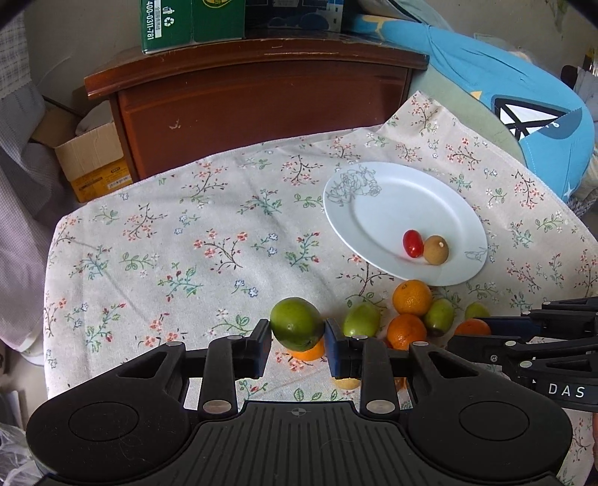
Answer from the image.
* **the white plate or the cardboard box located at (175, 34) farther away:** The white plate.
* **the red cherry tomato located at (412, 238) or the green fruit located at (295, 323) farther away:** The red cherry tomato.
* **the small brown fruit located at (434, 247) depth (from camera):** 0.246 m.
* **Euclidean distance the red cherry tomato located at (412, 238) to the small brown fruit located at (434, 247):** 0.025 m.
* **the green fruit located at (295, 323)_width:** 0.030 m.
